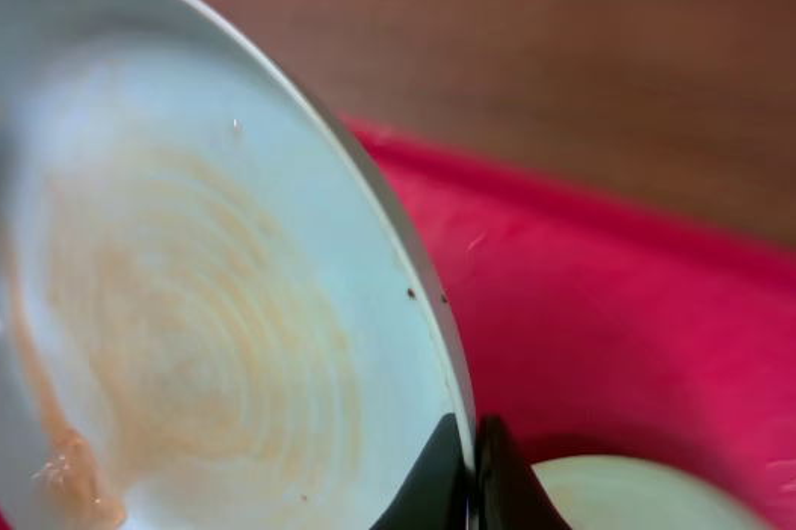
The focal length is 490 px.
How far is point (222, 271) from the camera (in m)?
0.115
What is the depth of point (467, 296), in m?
0.253
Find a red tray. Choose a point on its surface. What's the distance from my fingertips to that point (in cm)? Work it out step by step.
Where the fingertips would meet: pixel (470, 436), depth ≈ 9.5 cm
Red tray: pixel (675, 348), depth ≈ 23.6 cm
Forward = object depth - fingertip depth = 23.6 - 9.5 = 14.1 cm
Right of the fingertips ≈ 9.9 cm
Down from the fingertips ≈ 0.9 cm
Distance = √(forward² + right² + down²) = √(14.1² + 9.9² + 0.9²) = 17.3 cm
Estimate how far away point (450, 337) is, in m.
0.092
